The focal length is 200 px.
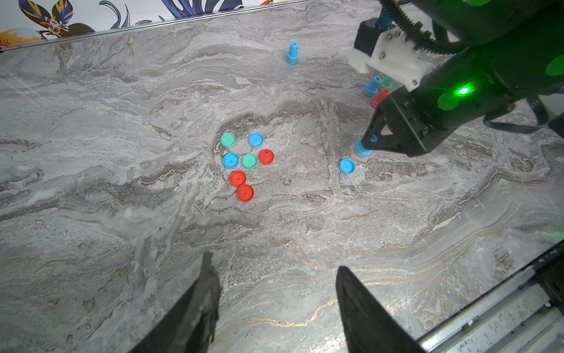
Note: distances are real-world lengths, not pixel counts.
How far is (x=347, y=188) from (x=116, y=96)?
0.46m

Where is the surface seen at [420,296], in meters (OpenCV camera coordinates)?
(0.200, 0.171, 0.277)

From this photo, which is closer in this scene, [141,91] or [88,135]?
[88,135]

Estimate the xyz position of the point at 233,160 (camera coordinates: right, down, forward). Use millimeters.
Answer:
(-76, -9, 339)

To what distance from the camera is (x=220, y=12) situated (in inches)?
21.11

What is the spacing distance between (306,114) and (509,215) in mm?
383

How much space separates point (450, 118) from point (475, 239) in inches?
9.96

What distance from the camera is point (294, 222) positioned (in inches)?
12.10

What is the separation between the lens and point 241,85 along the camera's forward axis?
0.42m

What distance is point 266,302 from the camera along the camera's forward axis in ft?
0.86

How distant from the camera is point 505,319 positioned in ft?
0.89

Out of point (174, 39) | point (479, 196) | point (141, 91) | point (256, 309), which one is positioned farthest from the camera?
point (174, 39)

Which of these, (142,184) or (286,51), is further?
(286,51)

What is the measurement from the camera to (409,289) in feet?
0.92

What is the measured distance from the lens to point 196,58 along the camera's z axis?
44.3cm

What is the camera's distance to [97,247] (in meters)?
0.28

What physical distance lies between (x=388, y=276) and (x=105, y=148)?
0.49 meters
